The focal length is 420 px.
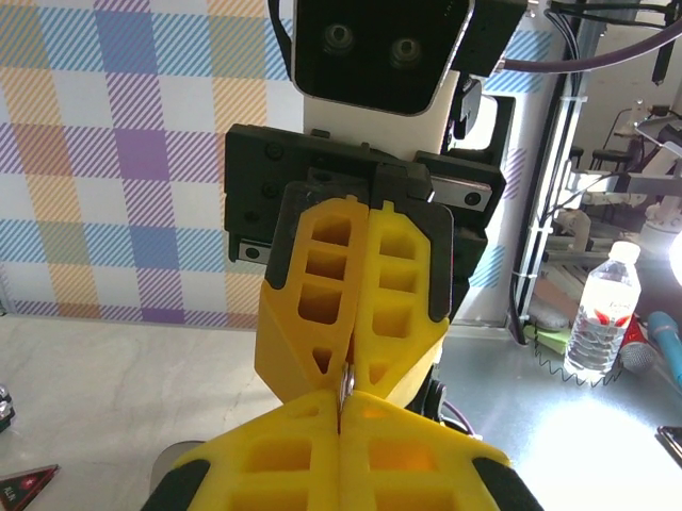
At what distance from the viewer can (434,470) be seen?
0.06 meters

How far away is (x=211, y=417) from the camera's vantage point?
1.871 feet

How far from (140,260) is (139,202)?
0.12m

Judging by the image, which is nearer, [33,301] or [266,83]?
[266,83]

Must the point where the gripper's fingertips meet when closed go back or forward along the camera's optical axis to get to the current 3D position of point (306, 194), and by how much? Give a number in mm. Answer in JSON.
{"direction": "forward", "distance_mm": 36}

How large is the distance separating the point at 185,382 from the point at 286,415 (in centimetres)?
61.5

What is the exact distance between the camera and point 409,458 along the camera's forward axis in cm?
7.3

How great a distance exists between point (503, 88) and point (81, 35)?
0.67m

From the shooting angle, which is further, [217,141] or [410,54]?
[217,141]

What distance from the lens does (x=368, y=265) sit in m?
0.12

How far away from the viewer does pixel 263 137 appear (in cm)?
14.1

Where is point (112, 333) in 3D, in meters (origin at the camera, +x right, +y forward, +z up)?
(-0.395, 0.739, -0.137)

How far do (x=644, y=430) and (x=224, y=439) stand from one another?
28.27 inches

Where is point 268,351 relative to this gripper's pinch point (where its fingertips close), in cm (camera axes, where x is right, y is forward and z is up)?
(-1.8, 1.7, 1.0)

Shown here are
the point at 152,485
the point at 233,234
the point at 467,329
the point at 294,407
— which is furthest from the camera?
the point at 467,329

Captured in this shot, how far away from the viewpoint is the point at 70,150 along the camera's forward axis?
728 mm

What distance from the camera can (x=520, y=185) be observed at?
0.71 m

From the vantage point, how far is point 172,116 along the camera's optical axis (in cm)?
70.0

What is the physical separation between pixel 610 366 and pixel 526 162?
35.5 cm

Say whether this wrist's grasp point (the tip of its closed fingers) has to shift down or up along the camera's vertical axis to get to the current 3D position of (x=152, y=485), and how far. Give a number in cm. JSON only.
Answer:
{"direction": "down", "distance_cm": 21.9}

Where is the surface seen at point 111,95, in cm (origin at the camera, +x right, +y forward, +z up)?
(-37.1, 68.9, 26.9)

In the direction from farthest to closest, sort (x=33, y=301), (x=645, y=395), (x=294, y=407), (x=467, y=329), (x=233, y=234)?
(x=33, y=301)
(x=467, y=329)
(x=645, y=395)
(x=233, y=234)
(x=294, y=407)

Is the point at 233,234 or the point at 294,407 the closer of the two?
the point at 294,407

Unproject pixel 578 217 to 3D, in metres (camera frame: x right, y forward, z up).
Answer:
(0.666, 1.138, 0.108)

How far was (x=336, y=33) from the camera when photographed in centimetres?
11.7

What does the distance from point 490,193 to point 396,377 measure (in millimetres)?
91

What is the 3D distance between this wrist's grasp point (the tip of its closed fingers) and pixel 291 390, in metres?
0.02
